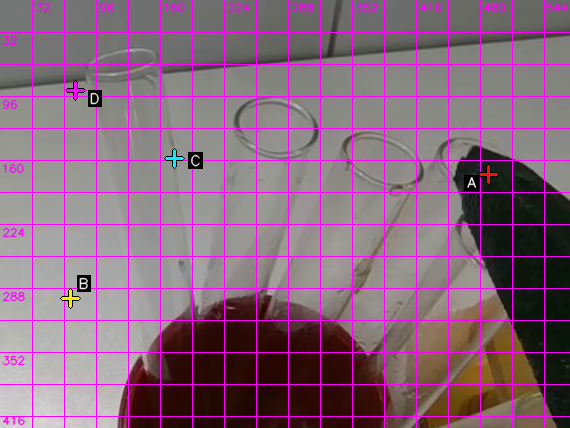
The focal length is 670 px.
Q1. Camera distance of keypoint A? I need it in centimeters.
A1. 12.4 cm

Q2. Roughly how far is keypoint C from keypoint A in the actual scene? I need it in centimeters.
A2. 24.8 cm

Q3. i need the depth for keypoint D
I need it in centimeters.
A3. 37.8 cm

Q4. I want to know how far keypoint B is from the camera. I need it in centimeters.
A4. 31.7 cm

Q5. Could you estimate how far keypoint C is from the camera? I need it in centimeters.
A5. 35.3 cm

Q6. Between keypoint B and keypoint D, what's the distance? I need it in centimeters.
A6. 13.2 cm

